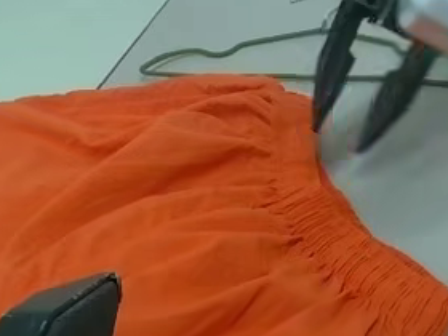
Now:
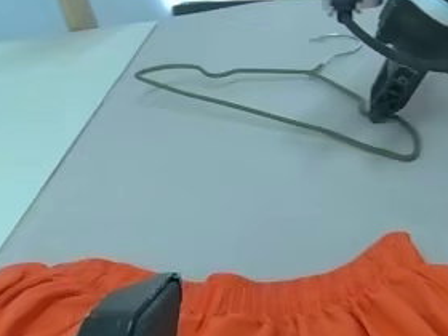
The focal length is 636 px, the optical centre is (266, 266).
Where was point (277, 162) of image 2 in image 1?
hidden
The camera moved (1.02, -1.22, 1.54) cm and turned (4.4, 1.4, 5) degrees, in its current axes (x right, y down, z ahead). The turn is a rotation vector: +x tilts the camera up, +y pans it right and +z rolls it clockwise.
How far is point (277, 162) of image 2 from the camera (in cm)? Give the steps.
Same point in image 1: hidden, so can't triangulate
Depth: about 45.2 cm
